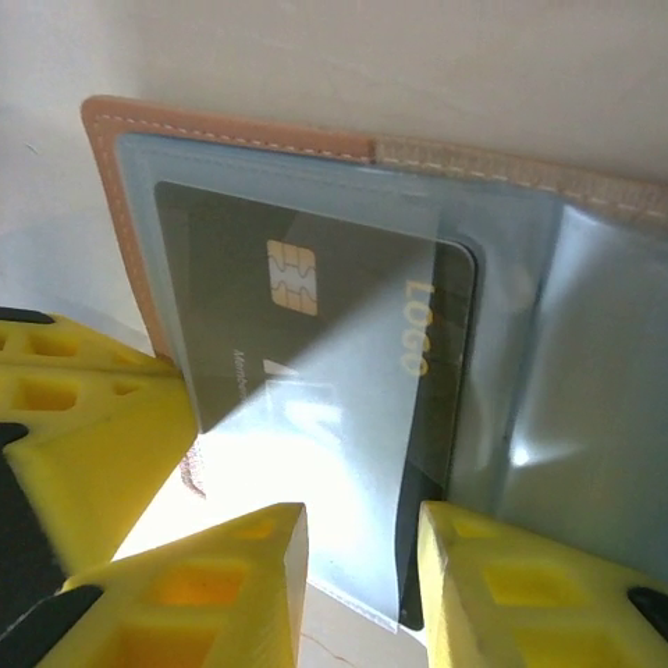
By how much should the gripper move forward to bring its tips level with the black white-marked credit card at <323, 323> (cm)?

0.6 centimetres.

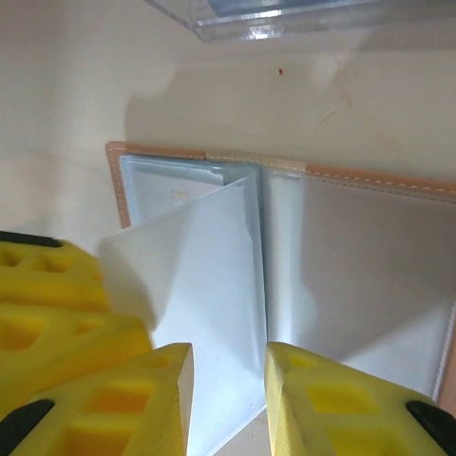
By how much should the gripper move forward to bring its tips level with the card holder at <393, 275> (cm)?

2.4 centimetres.

